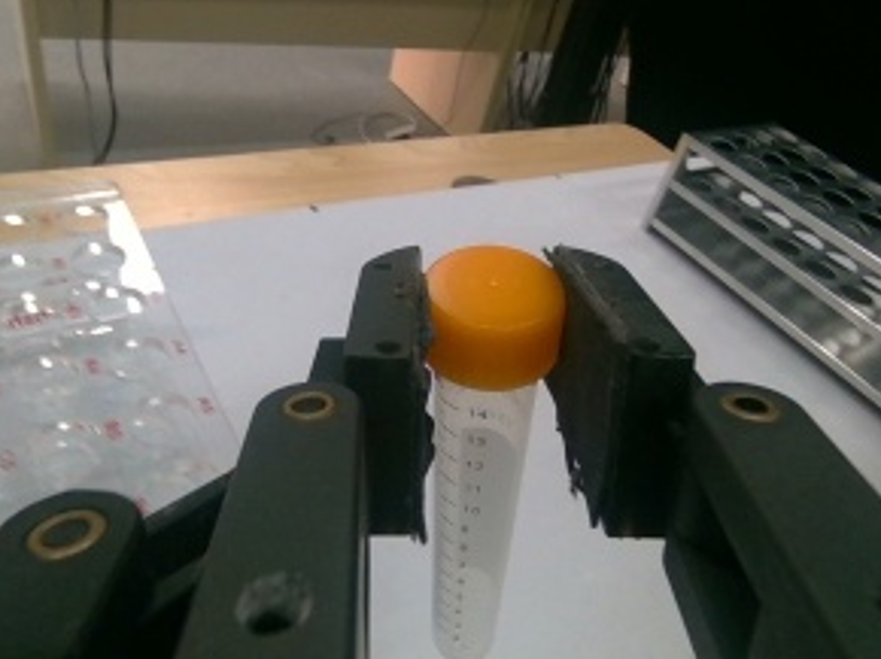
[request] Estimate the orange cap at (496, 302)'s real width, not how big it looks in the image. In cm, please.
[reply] 1.8 centimeters
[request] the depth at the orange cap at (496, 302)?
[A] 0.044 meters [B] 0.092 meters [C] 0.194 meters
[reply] B
